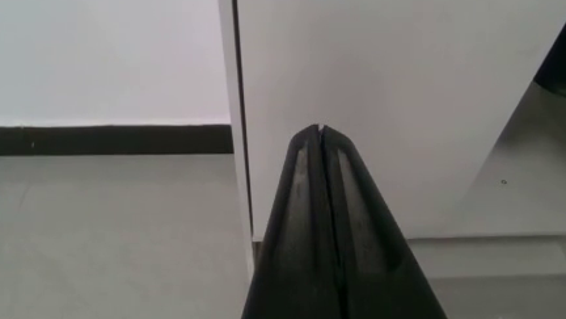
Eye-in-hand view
> Give the depth of pixel (x=26, y=33) relative to the camera.
That's 0.492 m.
> Depth reading at the floor seen at (x=26, y=272)?
Roughly 0.535 m from the viewpoint.
> Estimate the distance between the camera and pixel (x=552, y=24).
Roughly 0.251 m from the viewpoint.
> Let me check the distance from the floor seen at (x=26, y=272) to pixel (x=71, y=142).
I get 0.181 m.
> how far away is pixel (x=123, y=217) from the camera in this shot
About 0.578 m from the camera.
